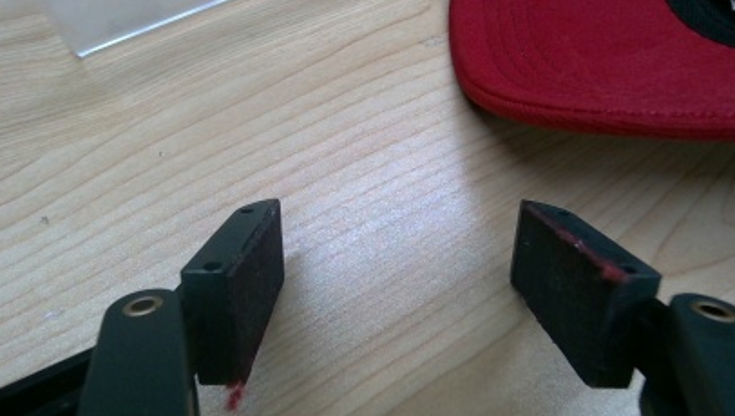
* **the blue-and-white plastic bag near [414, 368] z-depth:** Not in this picture
* **the spot at pixel [574, 228] → the spot at pixel [232, 404] length:** 11.1 cm
* **real distance the spot at pixel [589, 331] to the brim near [601, 66]:** 14.1 cm
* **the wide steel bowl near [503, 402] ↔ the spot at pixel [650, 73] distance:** Not in this picture
* **estimated 3D distance, the spot at pixel [58, 335] to the spot at pixel [294, 156]:** 10.3 cm
